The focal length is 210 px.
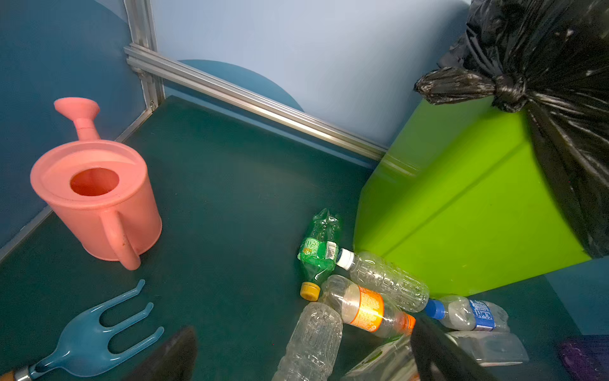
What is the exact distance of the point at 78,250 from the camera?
28.3 centimetres

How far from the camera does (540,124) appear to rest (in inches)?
7.56

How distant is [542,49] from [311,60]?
37.6 cm

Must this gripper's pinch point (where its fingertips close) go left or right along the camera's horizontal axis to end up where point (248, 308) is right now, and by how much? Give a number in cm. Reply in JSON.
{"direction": "left", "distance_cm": 7.5}

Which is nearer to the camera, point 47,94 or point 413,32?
point 47,94

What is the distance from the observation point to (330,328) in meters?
0.279

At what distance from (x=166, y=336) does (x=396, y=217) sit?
0.353m

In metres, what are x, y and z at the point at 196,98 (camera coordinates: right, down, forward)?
(-0.252, -0.254, 0.519)

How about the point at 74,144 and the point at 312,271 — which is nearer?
the point at 74,144

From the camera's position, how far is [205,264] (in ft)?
1.074

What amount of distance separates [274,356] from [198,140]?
412 mm

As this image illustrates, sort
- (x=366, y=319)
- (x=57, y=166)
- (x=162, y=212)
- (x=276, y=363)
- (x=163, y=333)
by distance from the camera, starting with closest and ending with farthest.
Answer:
1. (x=57, y=166)
2. (x=163, y=333)
3. (x=276, y=363)
4. (x=366, y=319)
5. (x=162, y=212)

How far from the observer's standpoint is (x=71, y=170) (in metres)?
0.219

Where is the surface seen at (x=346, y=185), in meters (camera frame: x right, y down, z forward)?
(0.119, -0.056, 0.546)

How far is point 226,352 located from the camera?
0.909 ft

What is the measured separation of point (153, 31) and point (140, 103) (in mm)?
139

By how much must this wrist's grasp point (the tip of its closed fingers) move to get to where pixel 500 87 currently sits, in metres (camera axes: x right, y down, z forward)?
(0.174, -0.150, 0.090)

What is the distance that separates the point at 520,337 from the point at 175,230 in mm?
739

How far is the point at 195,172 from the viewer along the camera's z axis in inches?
16.30

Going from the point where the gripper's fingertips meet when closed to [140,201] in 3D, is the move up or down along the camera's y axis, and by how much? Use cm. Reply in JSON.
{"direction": "up", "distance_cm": 6.0}

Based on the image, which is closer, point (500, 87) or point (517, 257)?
point (500, 87)

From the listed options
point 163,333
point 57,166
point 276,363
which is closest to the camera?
point 57,166

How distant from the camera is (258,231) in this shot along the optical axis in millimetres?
389

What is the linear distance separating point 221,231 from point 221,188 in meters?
0.089

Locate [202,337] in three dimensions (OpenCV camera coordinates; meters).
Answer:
(-0.126, 0.154, 0.277)

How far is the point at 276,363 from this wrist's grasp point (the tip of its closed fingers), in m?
0.244

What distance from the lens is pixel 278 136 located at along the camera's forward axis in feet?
1.839
